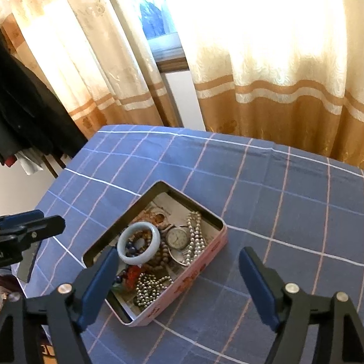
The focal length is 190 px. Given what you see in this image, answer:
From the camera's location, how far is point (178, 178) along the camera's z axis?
384mm

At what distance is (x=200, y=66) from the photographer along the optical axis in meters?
0.59

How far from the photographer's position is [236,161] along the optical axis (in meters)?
0.37

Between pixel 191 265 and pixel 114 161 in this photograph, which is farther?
pixel 114 161

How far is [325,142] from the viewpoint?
564mm

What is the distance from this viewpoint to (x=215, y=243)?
0.801ft

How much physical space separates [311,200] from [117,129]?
1.907 feet

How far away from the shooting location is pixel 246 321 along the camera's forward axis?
0.20 meters

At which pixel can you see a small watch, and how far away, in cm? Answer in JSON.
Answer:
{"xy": [178, 238], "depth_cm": 28.2}

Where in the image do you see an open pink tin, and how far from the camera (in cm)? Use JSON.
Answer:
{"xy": [215, 247], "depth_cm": 25.1}

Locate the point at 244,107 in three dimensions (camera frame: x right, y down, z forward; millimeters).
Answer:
(215, -260, 608)

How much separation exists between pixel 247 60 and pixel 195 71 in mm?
200

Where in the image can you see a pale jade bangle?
(139, 242)

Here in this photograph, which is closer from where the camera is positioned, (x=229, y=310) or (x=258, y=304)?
(x=258, y=304)

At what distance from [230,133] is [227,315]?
75.9cm

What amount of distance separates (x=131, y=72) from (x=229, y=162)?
0.57 m

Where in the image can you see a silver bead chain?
(150, 288)

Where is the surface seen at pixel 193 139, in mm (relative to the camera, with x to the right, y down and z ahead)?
(25, -101, 442)

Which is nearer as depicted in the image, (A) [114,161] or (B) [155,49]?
(A) [114,161]

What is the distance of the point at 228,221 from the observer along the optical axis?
30.0 centimetres

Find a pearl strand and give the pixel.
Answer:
[195, 236]

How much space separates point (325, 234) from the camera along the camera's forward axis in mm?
232
